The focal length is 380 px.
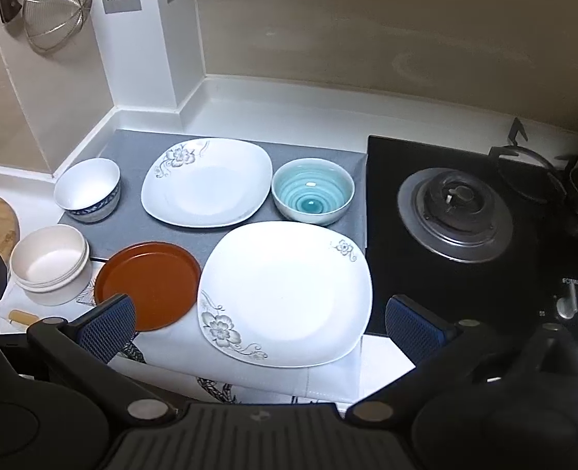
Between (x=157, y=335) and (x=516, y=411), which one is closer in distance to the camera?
(x=516, y=411)

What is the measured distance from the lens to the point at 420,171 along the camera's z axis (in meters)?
0.660

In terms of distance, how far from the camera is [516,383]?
0.062 metres

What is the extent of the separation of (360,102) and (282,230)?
1.241 ft

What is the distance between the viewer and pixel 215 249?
0.523 meters

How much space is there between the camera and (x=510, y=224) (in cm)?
57.5

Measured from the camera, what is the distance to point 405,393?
66 millimetres

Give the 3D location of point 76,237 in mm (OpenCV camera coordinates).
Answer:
(-316, 8, 515)

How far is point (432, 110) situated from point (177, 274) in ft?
1.964

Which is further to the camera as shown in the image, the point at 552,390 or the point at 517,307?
the point at 517,307

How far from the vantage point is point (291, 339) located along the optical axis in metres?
0.464

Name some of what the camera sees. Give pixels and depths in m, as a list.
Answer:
- brown round plate [147, 284]: 0.505 m
- cream bowl [49, 264]: 0.511 m
- gas stove [459, 217]: 0.550 m
- turquoise bowl [313, 191]: 0.614 m

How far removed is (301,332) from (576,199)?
56.6cm

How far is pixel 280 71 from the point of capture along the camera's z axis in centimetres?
76.1

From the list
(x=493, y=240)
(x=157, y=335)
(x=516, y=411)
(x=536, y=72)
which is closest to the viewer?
(x=516, y=411)

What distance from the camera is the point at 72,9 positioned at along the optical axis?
1.493 ft

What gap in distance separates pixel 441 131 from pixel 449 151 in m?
0.069

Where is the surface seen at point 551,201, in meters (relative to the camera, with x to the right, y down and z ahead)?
(0.501, -0.054, 0.608)
